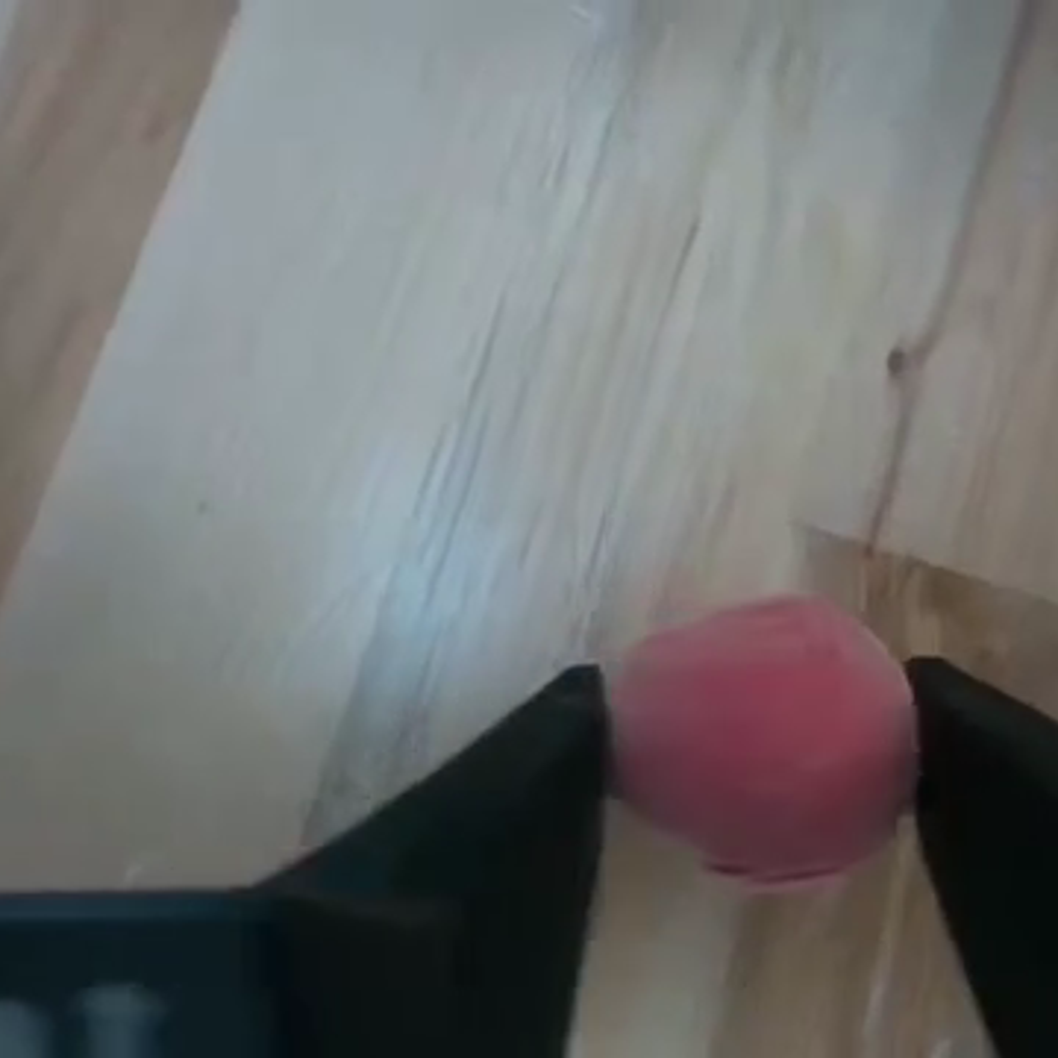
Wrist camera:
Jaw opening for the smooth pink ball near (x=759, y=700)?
I'd say 0.029 meters.
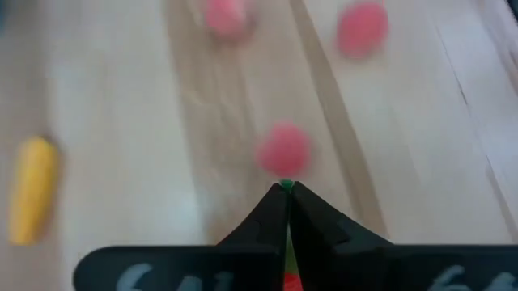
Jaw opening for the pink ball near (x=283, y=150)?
I'd say 0.030 meters.
